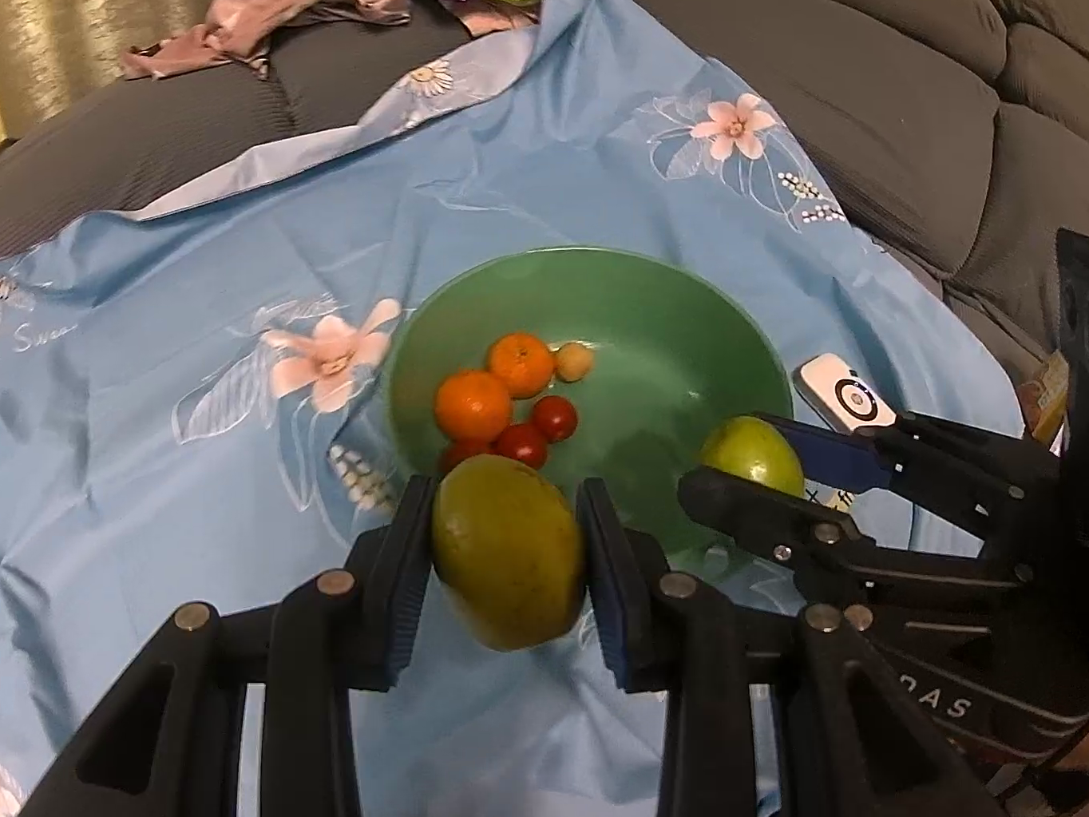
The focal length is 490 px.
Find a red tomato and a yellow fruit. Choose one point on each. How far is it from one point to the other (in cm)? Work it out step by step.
Red tomato: at (518, 442), depth: about 27.2 cm
Yellow fruit: at (504, 532), depth: about 9.3 cm
Offset in the image plane: about 1.0 cm
Depth offset = 27.2 - 9.3 = 17.9 cm
Total distance = sqrt(offset in the image plane^2 + depth offset^2) = sqrt(1.0^2 + 17.9^2) = 17.9 cm
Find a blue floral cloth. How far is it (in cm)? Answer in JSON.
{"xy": [136, 417], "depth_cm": 28.2}
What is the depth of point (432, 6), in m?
0.543
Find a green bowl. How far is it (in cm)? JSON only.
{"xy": [682, 359], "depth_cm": 30.8}
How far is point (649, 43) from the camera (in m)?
0.577
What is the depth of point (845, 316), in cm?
37.4
